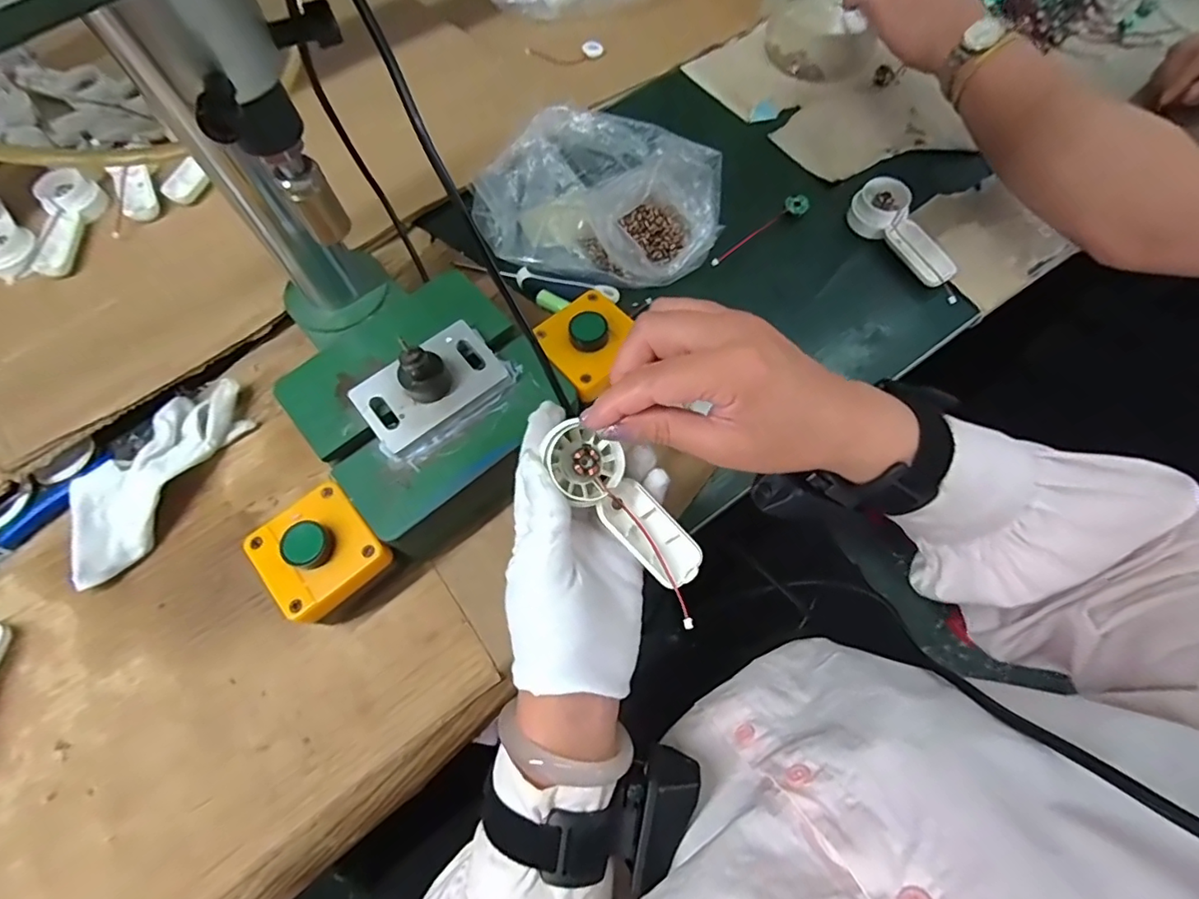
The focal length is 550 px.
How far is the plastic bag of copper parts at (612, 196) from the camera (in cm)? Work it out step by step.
Opposite edges: (473, 196), (719, 196)
Physical size: about 21.5 cm
Size in pixels = 719 - 473 = 246 px
Depth = focal length * physical size / size in pixels = 550 * 21.5 / 246 = 48.1 cm
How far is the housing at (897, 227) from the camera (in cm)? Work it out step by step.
Opposite edges: (859, 190), (950, 280)
Physical size: about 11.3 cm
Size in pixels = sqrt((950 - 859)^2 + (280 - 190)^2) = 128 px
Depth = focal length * physical size / size in pixels = 550 * 11.3 / 128 = 48.6 cm
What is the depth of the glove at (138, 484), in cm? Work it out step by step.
Opposite edges: (71, 575), (254, 422)
Physical size: about 17.6 cm
Size in pixels = sqrt((254 - 71)^2 + (575 - 422)^2) = 239 px
Depth = focal length * physical size / size in pixels = 550 * 17.6 / 239 = 40.5 cm
